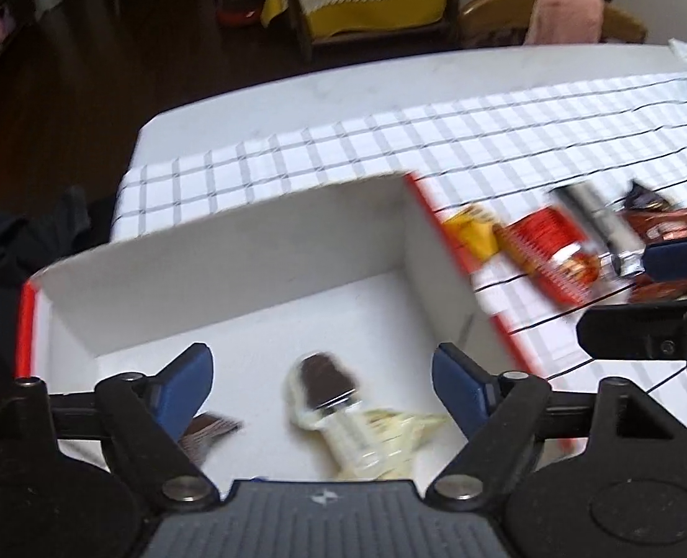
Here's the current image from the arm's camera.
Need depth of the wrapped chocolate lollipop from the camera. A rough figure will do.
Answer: 293 millimetres
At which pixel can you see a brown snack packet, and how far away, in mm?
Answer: (208,432), 279 millimetres
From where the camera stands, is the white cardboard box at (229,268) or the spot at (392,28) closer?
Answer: The white cardboard box at (229,268)
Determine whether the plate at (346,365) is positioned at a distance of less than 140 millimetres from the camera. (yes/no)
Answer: No plate in this image
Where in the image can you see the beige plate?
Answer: Not found
